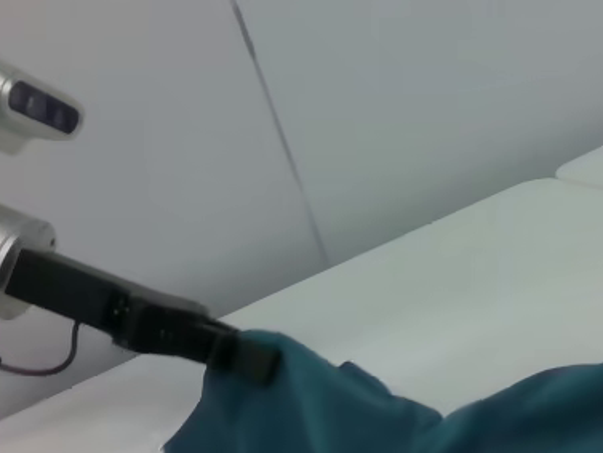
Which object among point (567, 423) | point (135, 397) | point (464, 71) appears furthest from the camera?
point (464, 71)

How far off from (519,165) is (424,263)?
208 millimetres

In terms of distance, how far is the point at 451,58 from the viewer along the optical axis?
0.87 m

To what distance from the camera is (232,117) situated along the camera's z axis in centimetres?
81.7

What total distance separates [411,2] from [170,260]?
306mm

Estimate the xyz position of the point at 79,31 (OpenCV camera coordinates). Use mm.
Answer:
(-172, -152, 764)

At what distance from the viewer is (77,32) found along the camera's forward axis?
0.76 metres

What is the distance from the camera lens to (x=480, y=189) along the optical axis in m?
0.90

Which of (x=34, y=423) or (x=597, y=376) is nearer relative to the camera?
(x=597, y=376)

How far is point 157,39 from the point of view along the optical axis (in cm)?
78.4

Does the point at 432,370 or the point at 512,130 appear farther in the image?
the point at 512,130

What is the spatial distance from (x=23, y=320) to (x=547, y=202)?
0.43m

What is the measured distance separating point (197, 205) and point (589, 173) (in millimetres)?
333

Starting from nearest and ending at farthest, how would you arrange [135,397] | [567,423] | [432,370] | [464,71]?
[567,423] < [432,370] < [135,397] < [464,71]

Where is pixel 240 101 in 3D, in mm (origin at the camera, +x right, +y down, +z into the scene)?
(-51, -105, 817)

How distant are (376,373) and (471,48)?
38.5 centimetres

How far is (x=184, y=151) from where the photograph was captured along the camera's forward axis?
811mm

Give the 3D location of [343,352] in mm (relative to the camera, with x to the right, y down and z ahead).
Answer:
(28, 84, 648)

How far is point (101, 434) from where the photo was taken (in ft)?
2.20

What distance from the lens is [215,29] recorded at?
0.80 m

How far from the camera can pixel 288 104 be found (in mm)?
830

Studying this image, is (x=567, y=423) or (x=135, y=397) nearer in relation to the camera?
(x=567, y=423)

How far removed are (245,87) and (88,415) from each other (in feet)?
0.96
